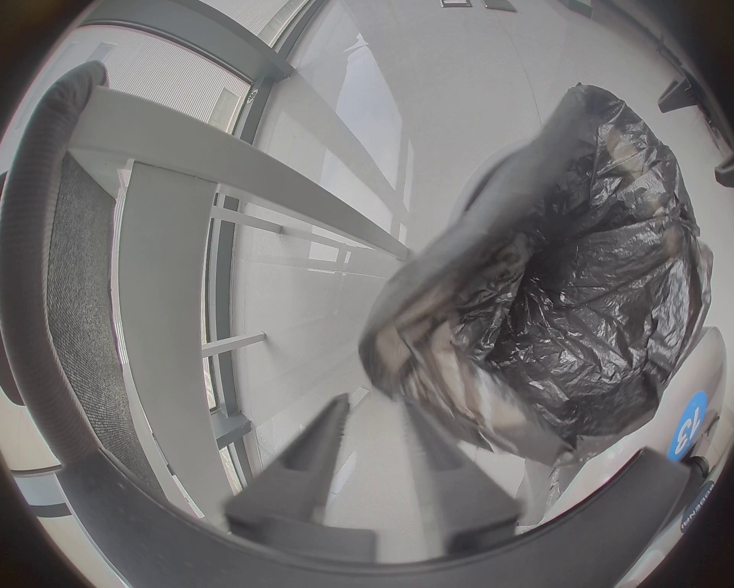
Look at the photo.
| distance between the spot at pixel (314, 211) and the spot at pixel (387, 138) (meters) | 0.40 |
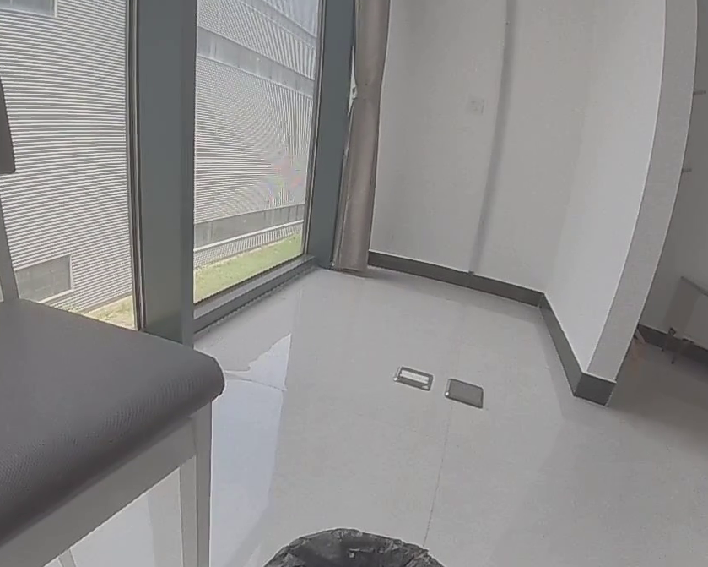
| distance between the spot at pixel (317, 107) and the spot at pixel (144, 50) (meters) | 1.51 |
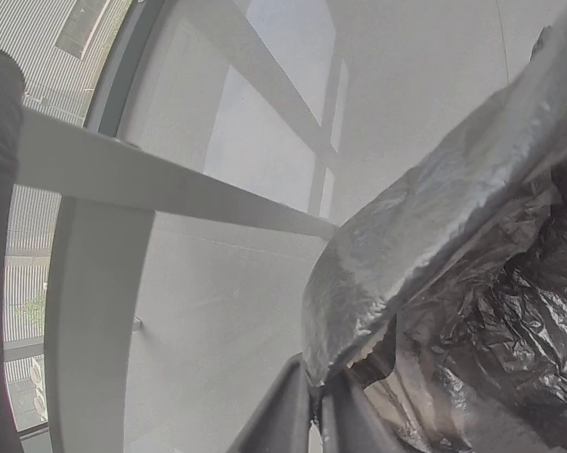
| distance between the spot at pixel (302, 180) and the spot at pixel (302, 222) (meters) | 0.19 |
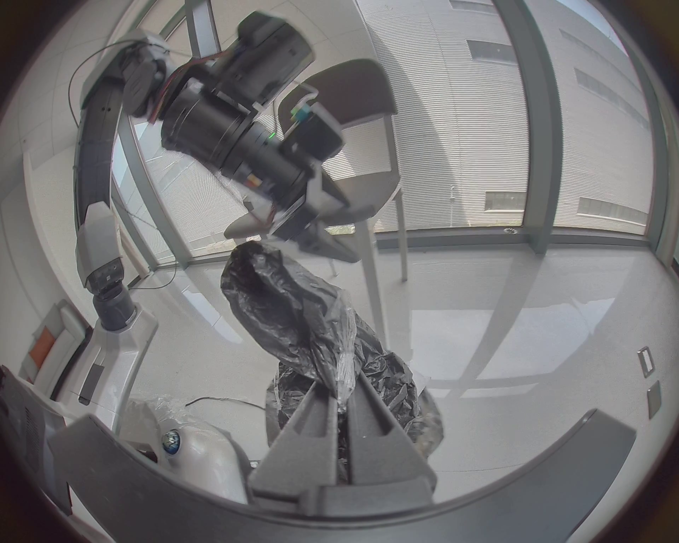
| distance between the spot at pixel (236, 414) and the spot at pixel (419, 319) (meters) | 0.67 |
